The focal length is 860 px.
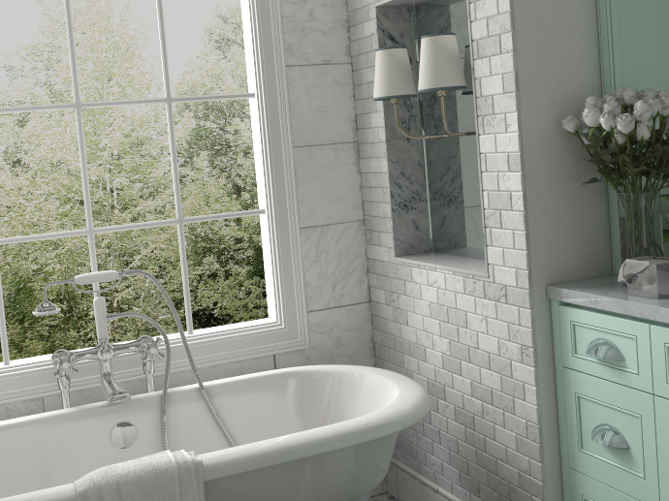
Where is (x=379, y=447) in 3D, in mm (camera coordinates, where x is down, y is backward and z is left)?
(672, -2996, -153)

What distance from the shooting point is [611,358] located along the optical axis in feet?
8.88

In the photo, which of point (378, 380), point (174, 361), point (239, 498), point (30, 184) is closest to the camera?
point (239, 498)

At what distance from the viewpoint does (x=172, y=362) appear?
12.1ft

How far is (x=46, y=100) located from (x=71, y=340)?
237 centimetres

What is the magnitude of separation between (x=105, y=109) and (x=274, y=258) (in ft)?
17.1

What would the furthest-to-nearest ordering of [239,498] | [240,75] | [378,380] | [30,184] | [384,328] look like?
[240,75] → [30,184] → [384,328] → [378,380] → [239,498]

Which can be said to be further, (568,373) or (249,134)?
(249,134)

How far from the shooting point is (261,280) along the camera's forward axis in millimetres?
9266

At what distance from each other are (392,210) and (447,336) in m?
0.62

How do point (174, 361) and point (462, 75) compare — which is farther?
point (174, 361)

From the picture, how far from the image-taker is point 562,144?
296cm

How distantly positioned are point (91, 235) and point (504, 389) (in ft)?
5.74

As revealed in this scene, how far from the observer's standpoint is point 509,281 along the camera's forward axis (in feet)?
9.97

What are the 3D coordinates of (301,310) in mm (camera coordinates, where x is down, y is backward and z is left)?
(271, -3914, 153)

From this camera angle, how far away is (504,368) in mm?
3141

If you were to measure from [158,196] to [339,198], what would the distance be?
511 centimetres

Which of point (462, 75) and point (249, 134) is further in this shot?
point (249, 134)

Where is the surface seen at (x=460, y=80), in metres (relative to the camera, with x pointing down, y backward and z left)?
(-0.62, -3.13, -0.46)

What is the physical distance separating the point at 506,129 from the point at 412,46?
96 centimetres

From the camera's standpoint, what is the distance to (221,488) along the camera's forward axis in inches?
107

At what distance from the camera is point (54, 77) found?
8193 millimetres

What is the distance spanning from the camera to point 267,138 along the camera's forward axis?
3.78 meters
